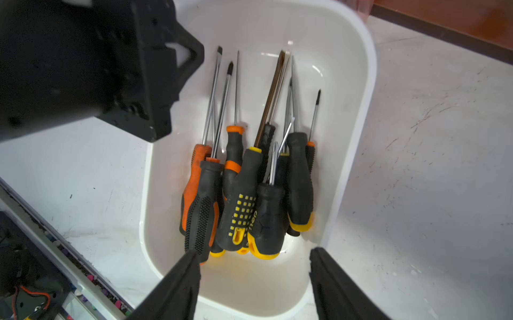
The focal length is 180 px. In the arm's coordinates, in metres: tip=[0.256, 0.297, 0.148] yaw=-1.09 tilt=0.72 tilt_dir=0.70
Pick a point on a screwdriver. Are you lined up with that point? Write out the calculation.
Screwdriver: at (203, 210)
Where the gripper would land if lowered straight down: (268, 237)
Error right in the image ≈ -0.065 m
Error up in the image ≈ 0.020 m
Image right, in the arm's axes = (cos(yaw), sin(yaw)) = (cos(-1.09), sin(-1.09)) = (0.462, -0.887)
Image up, in the arm's axes = (-sin(yaw), cos(yaw)) = (0.887, 0.462)
Move = error right × image right + error up × image up = -0.065 × (0.462, -0.887) + 0.020 × (0.887, 0.462) = (-0.012, 0.067) m
Goal = tip + move = (0.256, 0.297) + (-0.012, 0.067) = (0.244, 0.364) m
Distance to move = √((-0.012)² + 0.067²) = 0.068 m
Lined up (within 0.02 m)? 0.068 ≥ 0.02, so no
